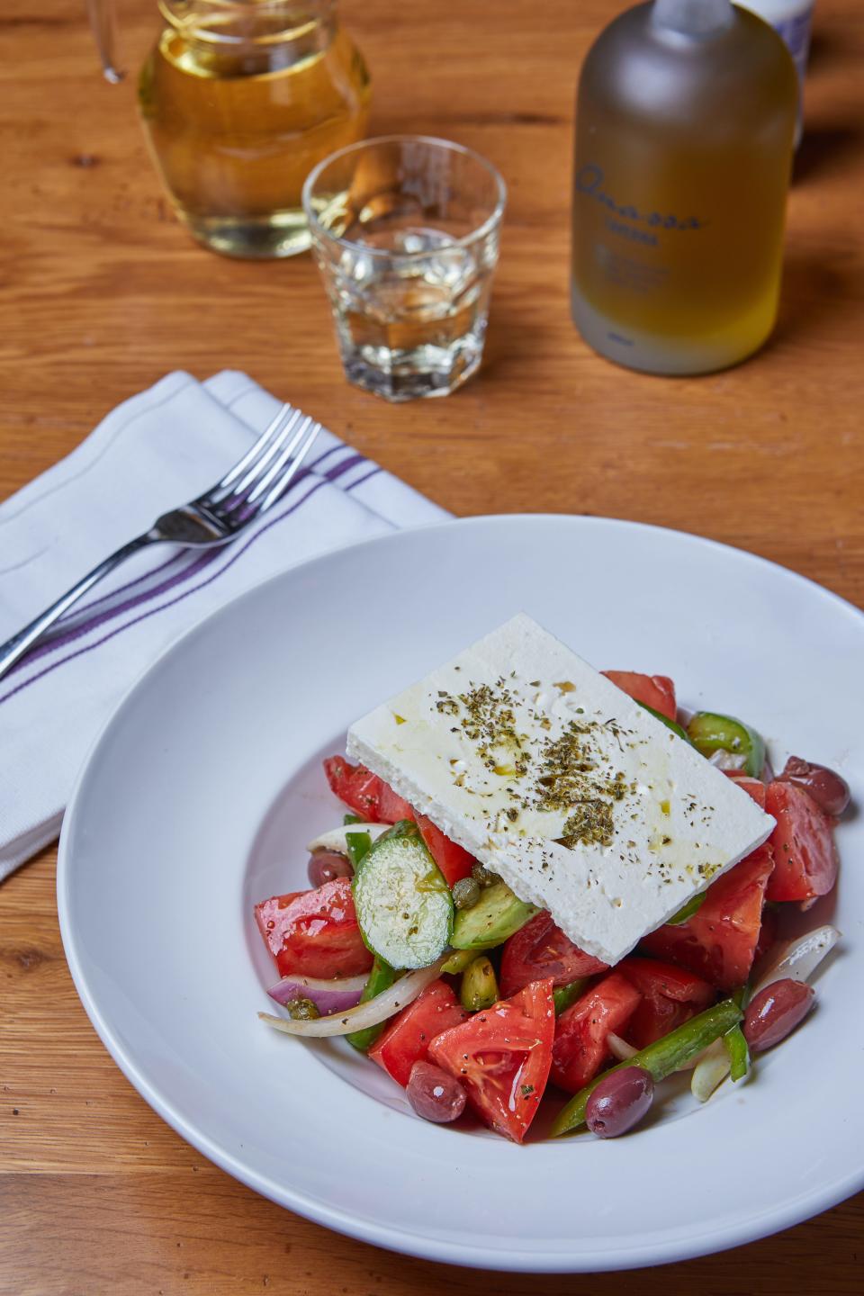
[INFO] depth at the white onion slice @ (363,1010): 22 inches
[INFO] the clear glass tumbler @ (407,259) ↔ the white onion slice @ (363,1010) distance: 12 inches
[INFO] estimated 3D distance, the tomato wedge @ (503,1057) to the cucumber slice @ (403,900): 2 inches
[INFO] distance from camera to the green pepper slice @ (658,1057): 22 inches
[INFO] Distance (pixel (308,991), the green pepper slice @ (658,1057)): 4 inches
[INFO] the tomato wedge @ (503,1057) distance from viewpoint: 22 inches
[INFO] camera depth of the clear glass tumbler: 29 inches
